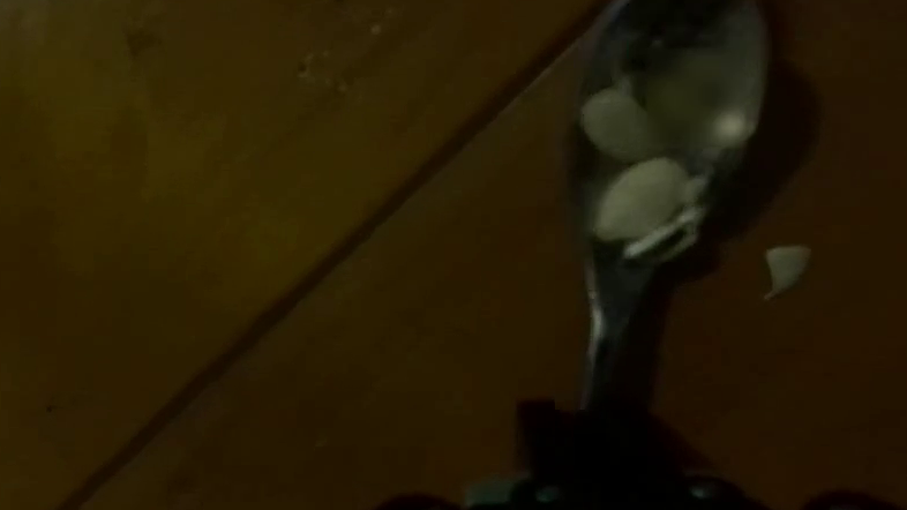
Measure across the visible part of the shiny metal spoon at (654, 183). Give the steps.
Actual size: about 3.0 cm
Opposite edges: (568, 165), (718, 197)
Size in the image = sqrt((718 - 568)^2 + (197 - 165)^2) = 153 px
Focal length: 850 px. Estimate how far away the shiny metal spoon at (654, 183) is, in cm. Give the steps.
Distance from the camera = focal length * actual size / size in the image = 850 * 3.0 / 153 = 16.7 cm
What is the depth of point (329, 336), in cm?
17.1
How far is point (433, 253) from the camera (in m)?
0.168
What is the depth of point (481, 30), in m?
0.162
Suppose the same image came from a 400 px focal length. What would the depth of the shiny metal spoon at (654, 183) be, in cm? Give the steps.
Distance from the camera = focal length * actual size / size in the image = 400 * 3.0 / 153 = 7.8 cm
